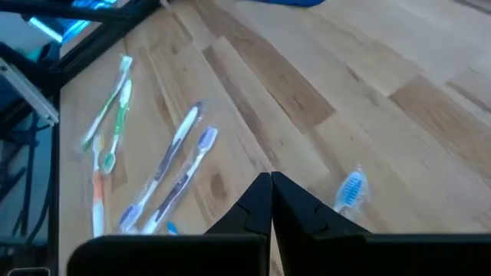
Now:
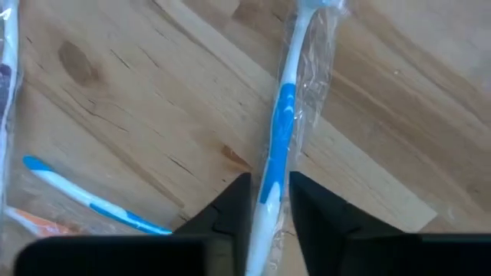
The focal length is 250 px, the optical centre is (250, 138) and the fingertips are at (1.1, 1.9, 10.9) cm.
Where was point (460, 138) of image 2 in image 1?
out of view
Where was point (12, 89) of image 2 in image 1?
[184, 185]
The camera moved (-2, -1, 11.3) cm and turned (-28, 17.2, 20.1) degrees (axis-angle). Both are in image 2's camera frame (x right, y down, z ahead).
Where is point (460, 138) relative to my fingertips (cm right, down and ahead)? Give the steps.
Same point in image 1: out of view, so can't triangulate
Estimated depth ≈ 11.5 cm
Right of the camera = (x - centre x) · depth / focal length = (460 - 250) · 11.5 / 250 = 9.7 cm
Down from the camera = (y - centre y) · depth / focal length = (138 - 138) · 11.5 / 250 = 0.0 cm
Offset = (right, down, depth) - fingertips = (9.7, 0.0, 11.5) - (1.1, 1.9, 10.9) = (8.6, -1.9, 0.6) cm
Would the fingertips close on that exact spot? no
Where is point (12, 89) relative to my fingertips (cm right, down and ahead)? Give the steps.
Same point in image 1: (184, 185)
Lens distortion: small
Without the rotation = (184, 185) rotated by (28, -17.2, -20.1) degrees = (95, 98)
Shift in x = 95 - 12 = 83 px
Pixels from centre = 95 - 250 = -155 px
Depth = (focal length · move right - pixels from centre · move ahead) / shift = (250 · (-2) - (-155) · 11.3) / 83 = (-500 - (-1751.5)) / 83 = 1251.5 / 83 = 15.1 cm
Right of the camera ≈ -14.6 cm
Down from the camera ≈ -3.0 cm
Offset = (right, down, depth) - fingertips = (-14.6, -3.0, 15.1) - (1.1, 1.9, 10.9) = (-15.7, -4.9, 4.2) cm
Would the fingertips close on that exact spot? no
